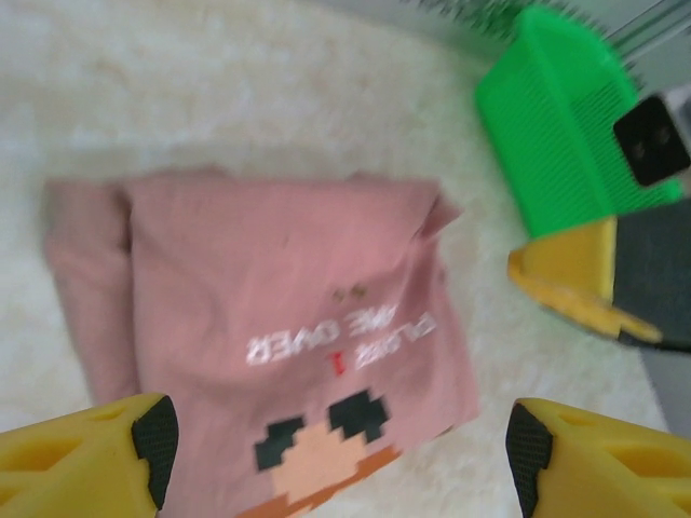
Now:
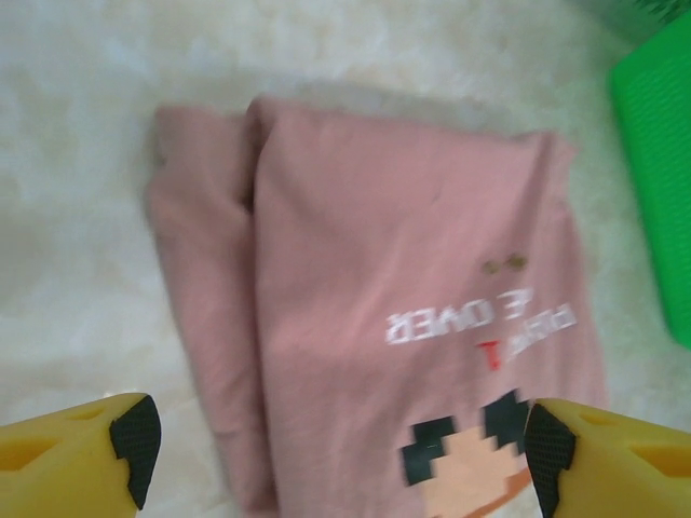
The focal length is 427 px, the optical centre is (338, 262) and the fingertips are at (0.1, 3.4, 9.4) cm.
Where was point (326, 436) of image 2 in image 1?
[187, 436]
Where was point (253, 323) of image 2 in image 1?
[131, 348]
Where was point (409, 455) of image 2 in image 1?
[261, 448]
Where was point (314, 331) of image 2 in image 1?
[181, 355]
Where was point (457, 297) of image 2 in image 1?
[311, 319]
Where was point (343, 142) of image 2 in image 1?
[197, 207]
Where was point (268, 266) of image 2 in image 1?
[140, 303]
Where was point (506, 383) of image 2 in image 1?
[355, 385]
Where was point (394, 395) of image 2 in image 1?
[251, 401]
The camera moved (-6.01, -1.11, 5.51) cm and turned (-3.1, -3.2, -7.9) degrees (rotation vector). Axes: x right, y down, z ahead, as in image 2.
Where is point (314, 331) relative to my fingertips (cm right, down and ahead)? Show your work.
Match in image 1: (181, 355)
Lens distortion: small
Without the rotation = (181, 355) rotated by (3.1, 3.2, 7.9) degrees = (199, 309)
Disparity in x = 199 - 314 = -115 px
Pixels from centre = 199 - 338 = -139 px
Depth = (focal length × move right - pixels from centre × move ahead) / disparity = (427 × (-6.01) - (-139) × 5.51) / (-115) = (-2566.27 - (-765.89)) / (-115) = -1800.38 / (-115) = 15.7 cm
Right of the camera = (x - centre x) × depth / focal length = (314 - 338) × 15.7 / 427 = -0.9 cm
Down from the camera = (y - centre y) × depth / focal length = (331 - 262) × 15.7 / 427 = 2.5 cm
Offset = (right, down, depth) - fingertips = (-0.9, 2.5, 15.7) - (0.1, 3.4, 9.4) = (-1.0, -0.9, 6.3) cm
Between the fingers? no
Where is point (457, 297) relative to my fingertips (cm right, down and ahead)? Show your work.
Match in image 1: (311, 319)
Lens distortion: small
Without the rotation = (311, 319) rotated by (3.1, 3.2, 7.9) degrees = (329, 293)
Disparity in x = 329 - 457 = -128 px
Pixels from centre = 329 - 338 = -9 px
Depth = (focal length × move right - pixels from centre × move ahead) / disparity = (427 × (-6.01) - (-9) × 5.51) / (-128) = (-2566.27 - (-49.59)) / (-128) = -2516.68 / (-128) = 19.7 cm
Right of the camera = (x - centre x) × depth / focal length = (457 - 338) × 19.7 / 427 = 5.5 cm
Down from the camera = (y - centre y) × depth / focal length = (297 - 262) × 19.7 / 427 = 1.6 cm
Offset = (right, down, depth) - fingertips = (5.5, 1.6, 19.7) - (0.1, 3.4, 9.4) = (5.4, -1.8, 10.3) cm
Between the fingers? no
